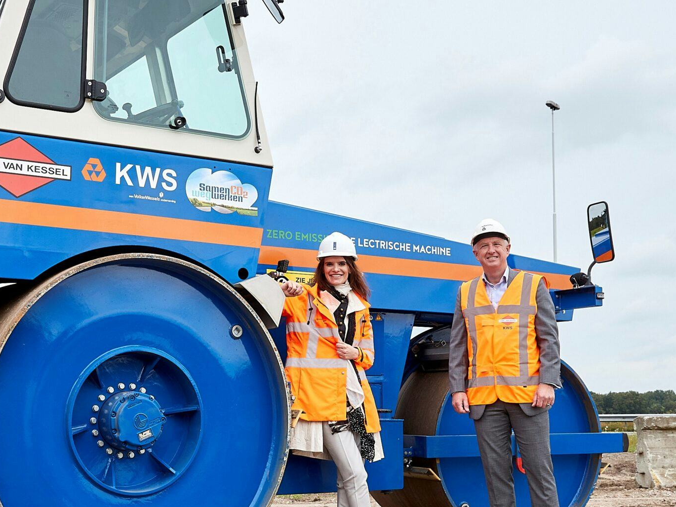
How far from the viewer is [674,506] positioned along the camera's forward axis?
10.1m

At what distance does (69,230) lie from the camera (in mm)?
5086

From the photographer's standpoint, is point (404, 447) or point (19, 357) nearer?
point (19, 357)

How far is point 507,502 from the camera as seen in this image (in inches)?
245

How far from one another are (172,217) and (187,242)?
6.1 inches

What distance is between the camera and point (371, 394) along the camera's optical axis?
243 inches

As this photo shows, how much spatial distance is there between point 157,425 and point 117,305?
66cm

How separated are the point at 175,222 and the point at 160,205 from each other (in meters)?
0.13

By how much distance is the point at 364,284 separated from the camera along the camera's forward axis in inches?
246

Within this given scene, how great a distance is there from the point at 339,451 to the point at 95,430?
1.50 metres

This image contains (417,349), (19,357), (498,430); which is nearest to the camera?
(19,357)

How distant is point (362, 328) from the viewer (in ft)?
20.1

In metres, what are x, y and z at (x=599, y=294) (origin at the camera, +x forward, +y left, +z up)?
(7.76, -2.00, -0.32)

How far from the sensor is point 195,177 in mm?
5489

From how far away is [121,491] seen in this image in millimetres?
5107

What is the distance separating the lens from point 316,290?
20.0ft

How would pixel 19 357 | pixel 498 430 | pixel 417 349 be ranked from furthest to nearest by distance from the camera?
pixel 417 349 > pixel 498 430 > pixel 19 357

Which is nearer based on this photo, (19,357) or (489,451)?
(19,357)

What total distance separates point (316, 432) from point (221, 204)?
1.44 meters

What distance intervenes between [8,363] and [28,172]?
37.4 inches

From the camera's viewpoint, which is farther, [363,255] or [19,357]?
[363,255]

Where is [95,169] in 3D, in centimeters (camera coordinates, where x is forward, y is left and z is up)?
(518, 126, 44)

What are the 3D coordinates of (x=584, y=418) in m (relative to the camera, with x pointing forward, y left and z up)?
(7.75, -1.89, -1.26)
